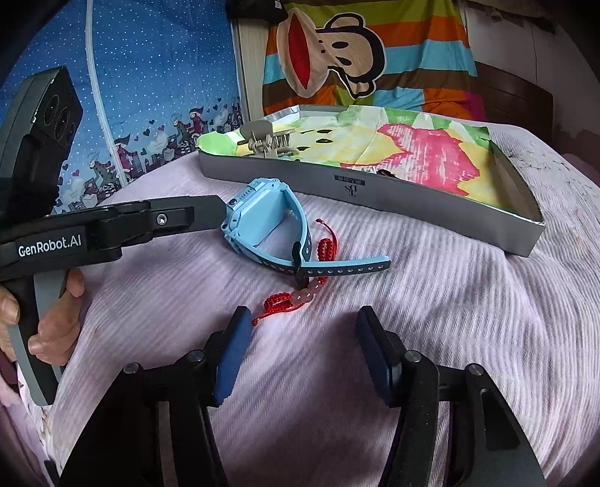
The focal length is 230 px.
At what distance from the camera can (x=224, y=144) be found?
256 millimetres

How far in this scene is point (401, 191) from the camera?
0.14 meters

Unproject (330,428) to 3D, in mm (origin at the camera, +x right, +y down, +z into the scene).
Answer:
(12, 74, 76)

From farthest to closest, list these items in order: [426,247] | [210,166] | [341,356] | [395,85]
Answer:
1. [395,85]
2. [210,166]
3. [426,247]
4. [341,356]

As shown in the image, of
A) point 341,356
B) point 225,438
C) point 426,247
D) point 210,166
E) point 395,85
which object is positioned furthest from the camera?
point 395,85

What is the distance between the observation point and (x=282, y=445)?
0.236 feet

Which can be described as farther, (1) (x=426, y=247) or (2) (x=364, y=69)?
(2) (x=364, y=69)

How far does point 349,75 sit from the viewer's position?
40.11 inches

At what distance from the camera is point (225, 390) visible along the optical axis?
6.8cm

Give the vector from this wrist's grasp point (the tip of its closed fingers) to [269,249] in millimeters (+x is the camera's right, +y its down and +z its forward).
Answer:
(-23, -39, 26)

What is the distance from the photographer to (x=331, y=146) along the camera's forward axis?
270mm

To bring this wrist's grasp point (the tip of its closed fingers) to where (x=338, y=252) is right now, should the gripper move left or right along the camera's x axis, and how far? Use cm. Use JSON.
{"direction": "right", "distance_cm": 2.2}

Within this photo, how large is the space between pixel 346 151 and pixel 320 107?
168 mm

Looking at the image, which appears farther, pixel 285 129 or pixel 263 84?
pixel 263 84

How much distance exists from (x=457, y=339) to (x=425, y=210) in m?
0.09

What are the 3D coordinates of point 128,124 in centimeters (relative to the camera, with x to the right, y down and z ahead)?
(-62.5, -46.1, 55.4)

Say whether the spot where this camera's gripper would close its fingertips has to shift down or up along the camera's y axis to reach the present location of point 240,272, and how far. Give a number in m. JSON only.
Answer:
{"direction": "up", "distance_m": 0.024}

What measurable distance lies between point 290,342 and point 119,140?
2.905 feet

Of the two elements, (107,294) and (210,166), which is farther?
(210,166)

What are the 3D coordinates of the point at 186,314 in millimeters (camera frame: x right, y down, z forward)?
(-68, 36, 120)

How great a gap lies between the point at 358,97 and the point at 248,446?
4.583 ft

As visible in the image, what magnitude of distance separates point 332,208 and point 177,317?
0.430 feet

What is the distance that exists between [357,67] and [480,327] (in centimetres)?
148.0

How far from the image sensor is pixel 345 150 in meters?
0.26

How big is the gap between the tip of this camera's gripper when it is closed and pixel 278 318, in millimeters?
15

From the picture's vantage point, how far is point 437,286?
0.11 metres

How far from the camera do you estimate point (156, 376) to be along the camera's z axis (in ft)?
0.20
